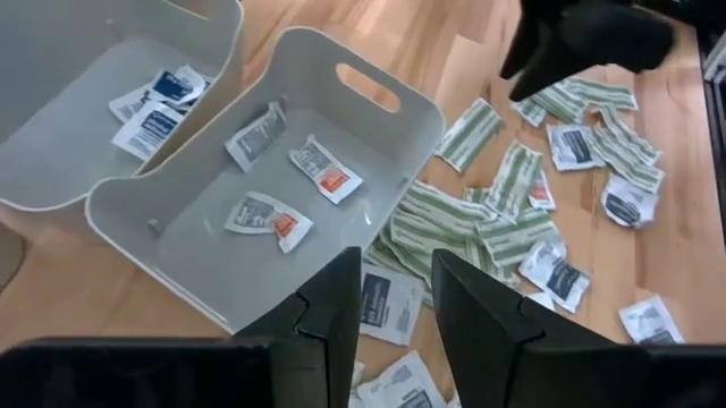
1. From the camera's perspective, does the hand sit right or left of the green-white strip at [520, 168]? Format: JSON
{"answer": "left"}
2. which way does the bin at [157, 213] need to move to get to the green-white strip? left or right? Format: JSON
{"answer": "right"}
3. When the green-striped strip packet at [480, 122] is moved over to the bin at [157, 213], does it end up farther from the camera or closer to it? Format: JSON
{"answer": "closer"}
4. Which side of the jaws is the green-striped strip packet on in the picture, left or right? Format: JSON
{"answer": "right"}
